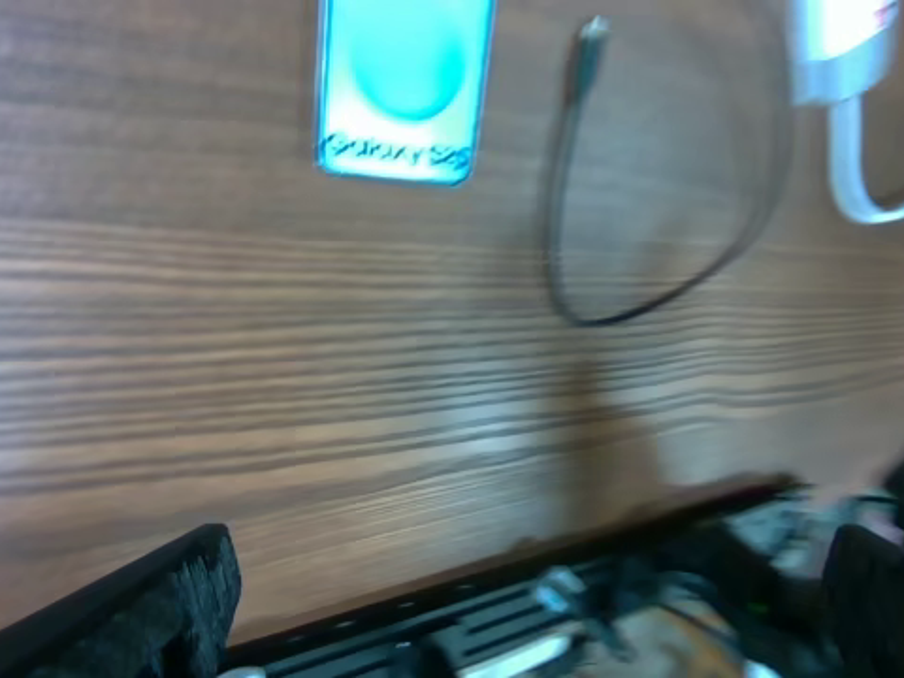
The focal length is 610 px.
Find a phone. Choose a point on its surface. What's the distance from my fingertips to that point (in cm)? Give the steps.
Where the fingertips would meet: pixel (531, 556), depth ≈ 9.5 cm
Phone: pixel (405, 48), depth ≈ 25.6 cm
Ahead = object depth − fingertip depth = 25.6 − 9.5 = 16.1 cm
Right of the fingertips ≈ -5.5 cm
Down from the fingertips ≈ -15.7 cm
Distance = √(ahead² + right² + down²) = √(16.1² + (-5.5)² + (-15.7)²) = 23.2 cm
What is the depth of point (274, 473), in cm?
30.4
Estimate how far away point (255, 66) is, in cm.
23.7
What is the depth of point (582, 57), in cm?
30.7
